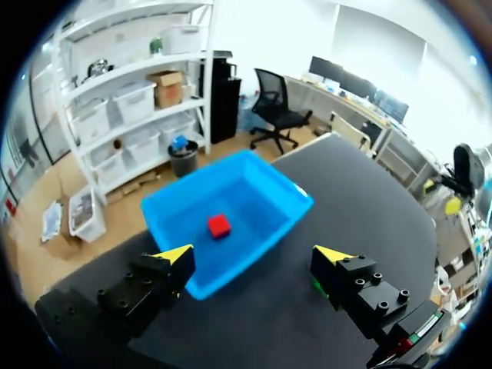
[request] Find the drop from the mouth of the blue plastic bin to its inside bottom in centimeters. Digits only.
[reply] 7.0
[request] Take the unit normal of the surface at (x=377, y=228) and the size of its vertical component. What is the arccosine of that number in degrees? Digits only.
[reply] 0
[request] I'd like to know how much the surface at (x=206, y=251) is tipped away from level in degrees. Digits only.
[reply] 2
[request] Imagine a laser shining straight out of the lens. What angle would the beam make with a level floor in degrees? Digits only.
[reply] 46
